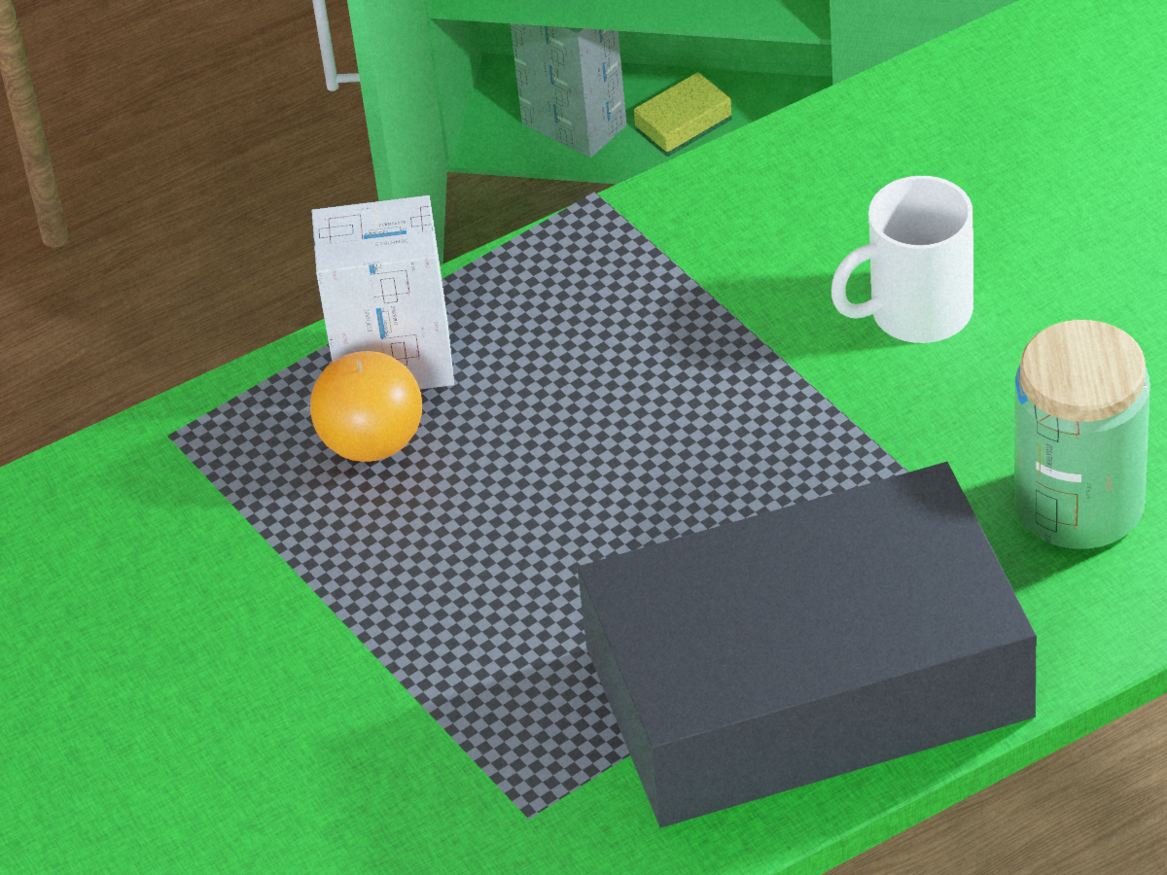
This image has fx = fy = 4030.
Operator: Let me know the depth of the mug at pixel 915,261. Reply in plain English.
Robot: The mug at pixel 915,261 sits about 2.80 meters away.
Operator: Determine the distance from the mug at pixel 915,261 to the jar at pixel 1080,435. Reply in plain English.
Robot: They're about 0.23 meters apart.
Operator: How far is it from the spot at pixel 941,435 over to the box at pixel 807,643? Reply in plain English.
Robot: Just about 0.28 meters.
Operator: How far is the box at pixel 807,643 from where the picture was taken? Reply in plain English.
Robot: It's roughly 2.58 meters from the lens.
Operator: Could you estimate how far the jar at pixel 1080,435 is from the camera? Reply in plain English.
Robot: Estimated at 2.63 meters.
Operator: Please tell me the depth of the spot at pixel 1033,605 as seen from the camera. Reply in plain English.
Robot: About 2.70 meters.
